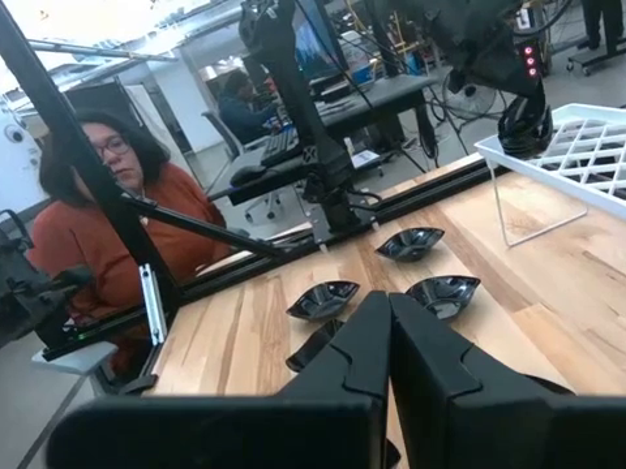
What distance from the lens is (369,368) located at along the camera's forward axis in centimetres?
6.6

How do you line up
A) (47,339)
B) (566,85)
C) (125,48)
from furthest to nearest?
(125,48) > (566,85) > (47,339)

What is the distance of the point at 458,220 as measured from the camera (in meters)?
0.685

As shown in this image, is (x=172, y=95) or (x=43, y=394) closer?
(x=43, y=394)

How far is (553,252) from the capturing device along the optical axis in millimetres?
508

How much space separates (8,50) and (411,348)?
0.738 m

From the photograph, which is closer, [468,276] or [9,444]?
[468,276]

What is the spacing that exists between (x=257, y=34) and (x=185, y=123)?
4.247 meters

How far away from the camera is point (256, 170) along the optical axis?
48.86 inches

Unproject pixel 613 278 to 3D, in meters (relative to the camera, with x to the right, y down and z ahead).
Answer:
(0.323, 0.047, 0.426)

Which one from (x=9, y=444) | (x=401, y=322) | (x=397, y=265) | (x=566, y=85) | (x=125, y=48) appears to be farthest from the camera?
(x=125, y=48)

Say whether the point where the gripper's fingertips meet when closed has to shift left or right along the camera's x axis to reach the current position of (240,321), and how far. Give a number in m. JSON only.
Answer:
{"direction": "left", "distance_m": 0.135}

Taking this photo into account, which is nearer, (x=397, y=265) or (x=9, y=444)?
(x=397, y=265)

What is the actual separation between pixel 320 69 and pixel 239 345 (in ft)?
3.222

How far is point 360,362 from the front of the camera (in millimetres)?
67

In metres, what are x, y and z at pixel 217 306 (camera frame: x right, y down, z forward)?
(-0.171, 0.131, 0.778)

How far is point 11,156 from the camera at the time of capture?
136.12 inches

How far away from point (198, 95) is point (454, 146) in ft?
9.255

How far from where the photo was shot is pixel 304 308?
0.616 meters

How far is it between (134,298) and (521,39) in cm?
86.2

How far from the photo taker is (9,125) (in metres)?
3.490

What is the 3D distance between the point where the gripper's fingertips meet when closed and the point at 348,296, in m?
0.495

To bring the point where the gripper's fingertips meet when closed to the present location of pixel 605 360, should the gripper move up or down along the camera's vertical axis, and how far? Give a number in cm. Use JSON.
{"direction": "down", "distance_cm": 9.1}

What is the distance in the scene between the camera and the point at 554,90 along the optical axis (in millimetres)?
3425

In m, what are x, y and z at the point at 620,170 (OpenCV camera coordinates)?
(0.262, -0.055, 0.337)

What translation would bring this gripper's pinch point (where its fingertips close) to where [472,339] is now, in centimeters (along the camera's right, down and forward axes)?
(15.0, 9.2, 32.5)

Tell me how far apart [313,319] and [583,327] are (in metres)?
0.341
